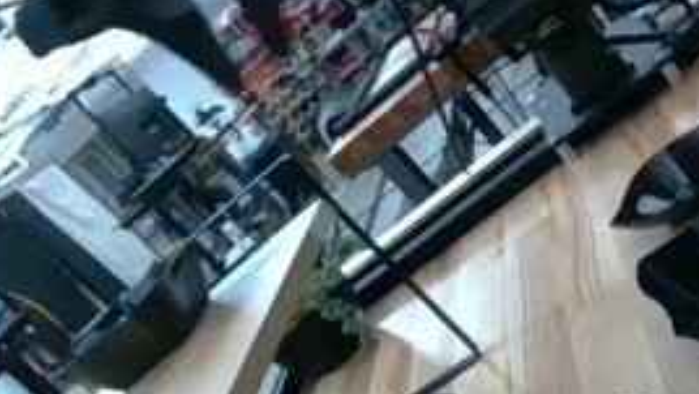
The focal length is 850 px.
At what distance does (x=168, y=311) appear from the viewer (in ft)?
1.690

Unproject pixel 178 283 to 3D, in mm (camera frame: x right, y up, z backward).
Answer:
(-102, -54, -533)

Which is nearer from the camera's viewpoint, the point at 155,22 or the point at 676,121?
the point at 155,22

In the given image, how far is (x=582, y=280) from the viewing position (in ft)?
1.728

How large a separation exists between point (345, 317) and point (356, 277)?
0.244ft

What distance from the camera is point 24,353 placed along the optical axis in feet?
10.654

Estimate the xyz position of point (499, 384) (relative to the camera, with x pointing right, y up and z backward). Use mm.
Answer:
(92, -115, -504)

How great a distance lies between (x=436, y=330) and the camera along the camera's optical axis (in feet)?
2.104

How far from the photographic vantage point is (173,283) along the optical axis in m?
0.529

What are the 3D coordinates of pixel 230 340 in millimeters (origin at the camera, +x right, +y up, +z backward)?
(-57, -71, -421)

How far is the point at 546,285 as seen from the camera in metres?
0.559

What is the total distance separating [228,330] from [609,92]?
42.6cm

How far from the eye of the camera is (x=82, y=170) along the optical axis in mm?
3988

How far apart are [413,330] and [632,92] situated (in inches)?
10.89

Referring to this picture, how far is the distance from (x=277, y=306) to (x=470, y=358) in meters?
0.181

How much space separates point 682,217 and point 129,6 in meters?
0.319

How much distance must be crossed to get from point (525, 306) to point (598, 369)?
0.127 meters

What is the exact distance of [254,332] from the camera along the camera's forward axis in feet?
1.309

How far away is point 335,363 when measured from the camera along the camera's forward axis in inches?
30.00
